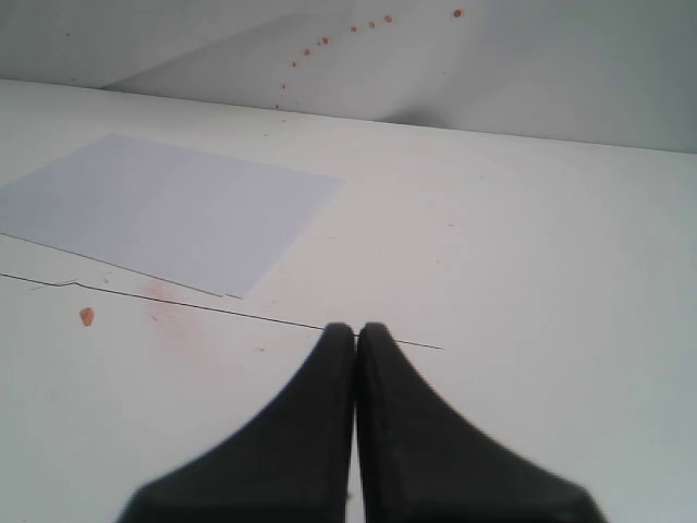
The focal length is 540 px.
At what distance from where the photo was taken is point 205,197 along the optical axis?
530 mm

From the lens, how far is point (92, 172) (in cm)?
56.8

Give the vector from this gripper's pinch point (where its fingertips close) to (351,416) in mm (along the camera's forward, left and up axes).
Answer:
(-21, 1, 1)

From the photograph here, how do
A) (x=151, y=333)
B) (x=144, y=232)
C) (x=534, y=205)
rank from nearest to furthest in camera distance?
(x=151, y=333), (x=144, y=232), (x=534, y=205)

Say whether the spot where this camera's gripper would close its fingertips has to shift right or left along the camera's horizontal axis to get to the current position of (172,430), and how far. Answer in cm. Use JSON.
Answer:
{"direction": "left", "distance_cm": 10.1}

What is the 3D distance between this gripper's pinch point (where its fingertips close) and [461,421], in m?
0.046

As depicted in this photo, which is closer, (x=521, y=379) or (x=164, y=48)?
(x=521, y=379)

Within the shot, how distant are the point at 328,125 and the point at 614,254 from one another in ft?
1.234

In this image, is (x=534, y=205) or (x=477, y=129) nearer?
(x=534, y=205)

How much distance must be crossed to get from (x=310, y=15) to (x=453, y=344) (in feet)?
1.496

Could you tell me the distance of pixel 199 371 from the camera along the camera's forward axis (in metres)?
0.346

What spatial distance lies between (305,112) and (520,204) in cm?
32.7

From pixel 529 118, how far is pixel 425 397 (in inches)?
25.23

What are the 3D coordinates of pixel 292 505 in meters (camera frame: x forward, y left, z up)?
(0.051, 0.005, -0.025)

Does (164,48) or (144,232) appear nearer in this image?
(144,232)

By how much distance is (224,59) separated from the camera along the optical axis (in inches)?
27.92

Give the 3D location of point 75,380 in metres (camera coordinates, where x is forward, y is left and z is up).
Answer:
(0.337, 0.169, -0.087)

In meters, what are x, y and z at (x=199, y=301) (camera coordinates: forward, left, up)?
(0.402, 0.110, -0.045)

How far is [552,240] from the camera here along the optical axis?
1.586ft

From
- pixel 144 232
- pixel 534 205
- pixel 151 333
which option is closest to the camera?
pixel 151 333

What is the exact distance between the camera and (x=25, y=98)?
0.742m

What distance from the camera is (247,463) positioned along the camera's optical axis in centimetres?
6.3

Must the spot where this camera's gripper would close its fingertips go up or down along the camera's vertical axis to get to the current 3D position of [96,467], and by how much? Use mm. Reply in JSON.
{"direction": "down", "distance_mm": 88}

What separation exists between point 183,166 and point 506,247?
0.349m

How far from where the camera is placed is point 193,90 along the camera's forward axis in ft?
2.455

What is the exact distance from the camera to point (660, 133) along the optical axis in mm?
639

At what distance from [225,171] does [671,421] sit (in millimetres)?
450
